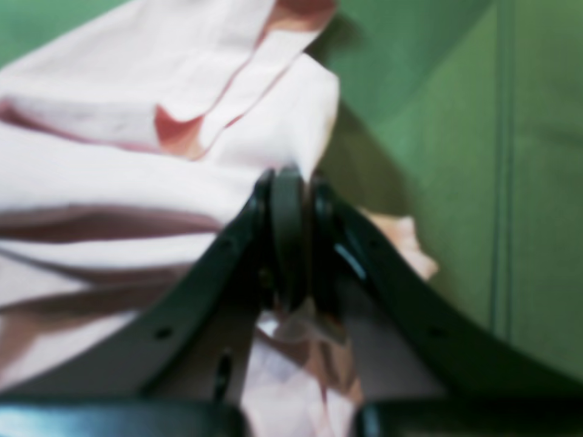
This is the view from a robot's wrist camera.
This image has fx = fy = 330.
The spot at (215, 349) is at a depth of 68 mm.
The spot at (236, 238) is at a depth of 86 mm.
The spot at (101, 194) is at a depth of 146 mm.
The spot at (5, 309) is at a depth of 156 mm.
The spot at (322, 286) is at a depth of 101 mm.
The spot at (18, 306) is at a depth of 156 mm.
